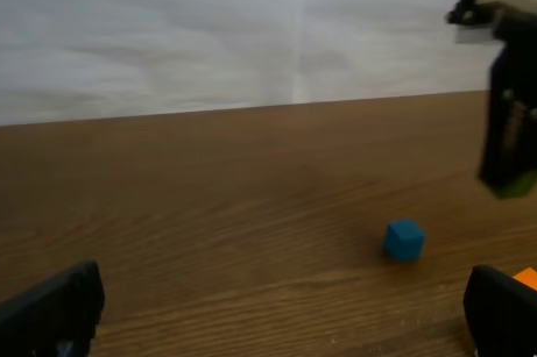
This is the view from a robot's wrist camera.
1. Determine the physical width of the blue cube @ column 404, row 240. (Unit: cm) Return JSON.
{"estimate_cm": 3.8}
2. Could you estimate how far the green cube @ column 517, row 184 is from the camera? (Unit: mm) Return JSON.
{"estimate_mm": 259}
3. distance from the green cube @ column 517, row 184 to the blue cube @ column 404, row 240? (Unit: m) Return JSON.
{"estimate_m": 0.120}
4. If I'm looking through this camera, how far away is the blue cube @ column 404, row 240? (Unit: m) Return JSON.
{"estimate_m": 0.351}
